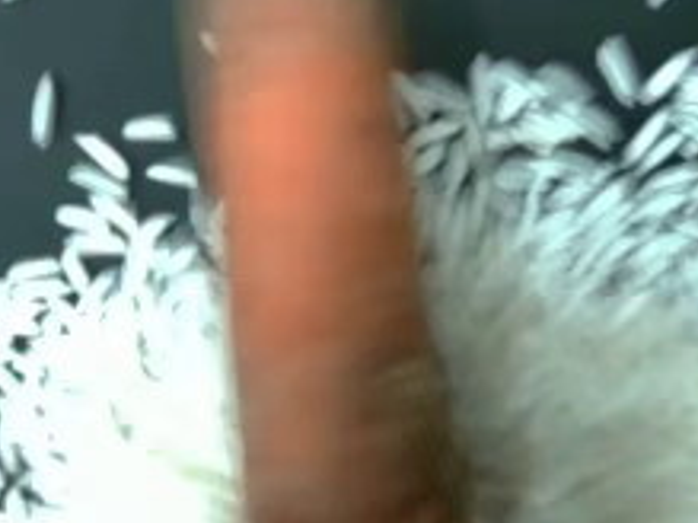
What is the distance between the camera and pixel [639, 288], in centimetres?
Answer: 11.8 centimetres
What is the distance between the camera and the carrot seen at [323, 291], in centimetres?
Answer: 10.2 centimetres
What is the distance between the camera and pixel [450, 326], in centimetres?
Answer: 12.0 centimetres
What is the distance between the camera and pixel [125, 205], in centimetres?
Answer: 11.8 centimetres
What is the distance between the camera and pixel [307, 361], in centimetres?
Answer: 10.3 centimetres
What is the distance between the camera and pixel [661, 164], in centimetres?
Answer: 11.4 centimetres
